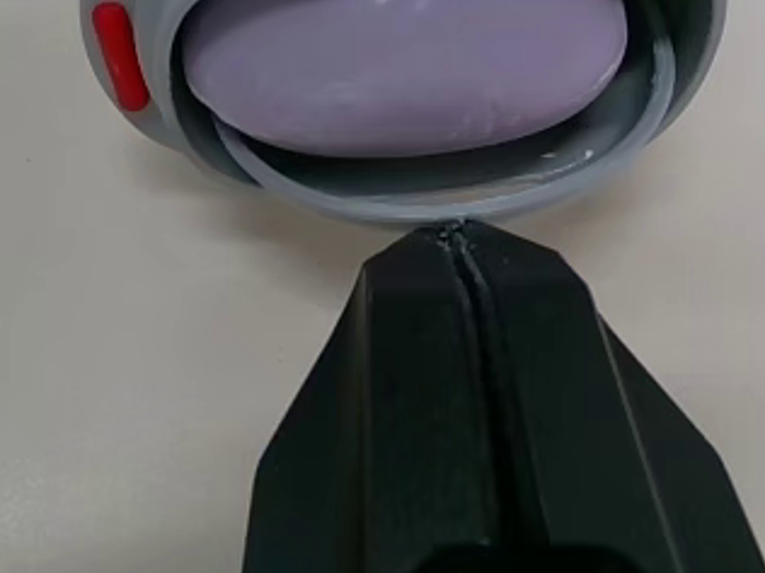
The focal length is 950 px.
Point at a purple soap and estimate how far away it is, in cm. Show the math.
Location: (444, 56)
Opposite edges: (190, 81), (624, 42)
Size in the image = √((624 - 190)² + (81 - 42)²) = 436 px
Real size ≈ 4.9 cm
Depth = focal length · real size / size in the image = 950 · 4.9 / 436 = 10.7 cm
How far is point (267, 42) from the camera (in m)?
0.104
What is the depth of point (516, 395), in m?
0.065
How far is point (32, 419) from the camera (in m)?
0.115
